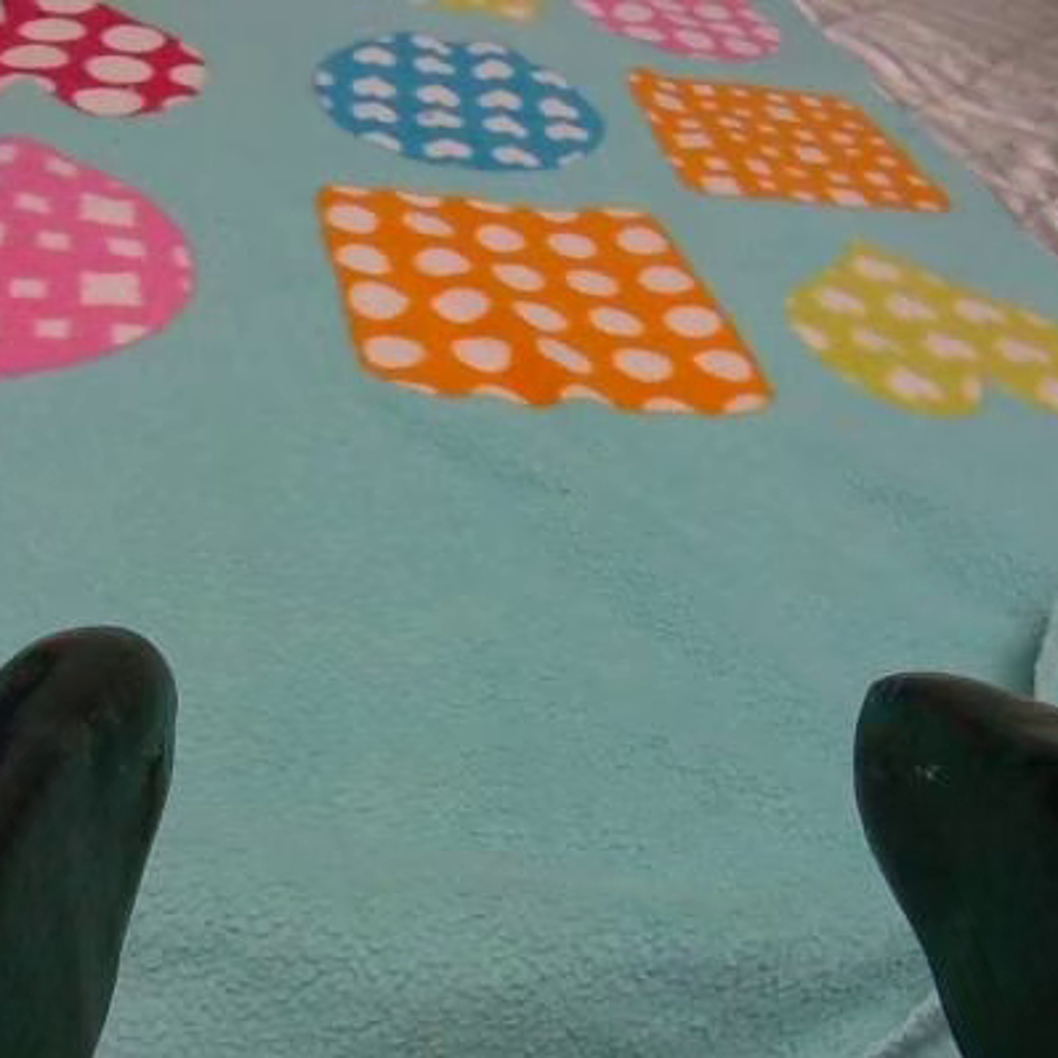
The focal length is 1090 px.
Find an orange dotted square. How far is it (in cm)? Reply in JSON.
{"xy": [519, 304], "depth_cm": 36.7}
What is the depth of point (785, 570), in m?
0.291
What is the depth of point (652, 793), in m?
0.230
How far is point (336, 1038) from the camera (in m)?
0.182
